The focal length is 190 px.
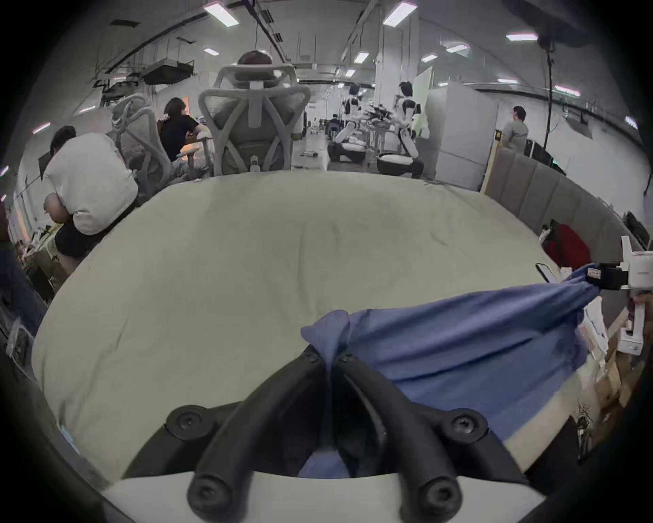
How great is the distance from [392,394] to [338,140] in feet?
12.606

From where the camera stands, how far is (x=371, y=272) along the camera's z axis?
34.1cm

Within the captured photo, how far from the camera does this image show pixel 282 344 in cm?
22.7

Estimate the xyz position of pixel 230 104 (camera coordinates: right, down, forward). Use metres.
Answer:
(-0.411, -0.668, 0.571)

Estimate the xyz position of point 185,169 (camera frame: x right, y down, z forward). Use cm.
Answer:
(-108.5, -71.3, 111.7)

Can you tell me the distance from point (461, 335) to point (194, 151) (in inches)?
66.77

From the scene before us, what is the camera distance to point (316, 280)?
0.320 m

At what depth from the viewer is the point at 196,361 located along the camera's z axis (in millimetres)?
192

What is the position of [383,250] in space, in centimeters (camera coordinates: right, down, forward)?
(11.7, -2.5, 39.4)

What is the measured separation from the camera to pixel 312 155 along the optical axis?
12.200ft

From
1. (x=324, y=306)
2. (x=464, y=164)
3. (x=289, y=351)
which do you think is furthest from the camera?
(x=464, y=164)

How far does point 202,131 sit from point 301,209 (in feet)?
3.306

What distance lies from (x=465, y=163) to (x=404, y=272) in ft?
10.989

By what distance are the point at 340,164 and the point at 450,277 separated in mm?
3282

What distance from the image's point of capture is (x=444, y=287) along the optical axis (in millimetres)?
315

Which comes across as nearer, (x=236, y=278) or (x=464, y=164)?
(x=236, y=278)

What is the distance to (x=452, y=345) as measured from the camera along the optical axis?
15.3 cm

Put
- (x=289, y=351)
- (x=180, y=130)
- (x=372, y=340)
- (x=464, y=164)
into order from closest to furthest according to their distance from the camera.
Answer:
1. (x=372, y=340)
2. (x=289, y=351)
3. (x=180, y=130)
4. (x=464, y=164)

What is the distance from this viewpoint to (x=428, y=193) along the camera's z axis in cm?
75.2

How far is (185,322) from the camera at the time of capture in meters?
0.233

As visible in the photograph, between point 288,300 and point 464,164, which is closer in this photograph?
point 288,300

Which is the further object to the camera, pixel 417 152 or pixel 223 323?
pixel 417 152

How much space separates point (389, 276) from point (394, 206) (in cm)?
34.1
